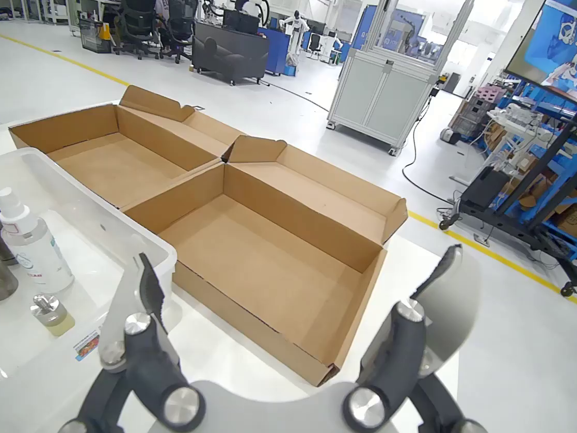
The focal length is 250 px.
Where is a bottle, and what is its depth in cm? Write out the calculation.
Location: (47, 309)
Endpoints: (41, 323), (61, 303)
Span in the image = sqrt((61 - 41)^2 + (323 - 303)^2) = 28 px
Physical span ≈ 2.6 cm
Depth = focal length * physical span / span in the image = 250 * 2.6 / 28 = 23.2 cm
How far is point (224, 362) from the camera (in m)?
0.280
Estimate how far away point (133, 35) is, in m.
2.964
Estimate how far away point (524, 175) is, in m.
1.691
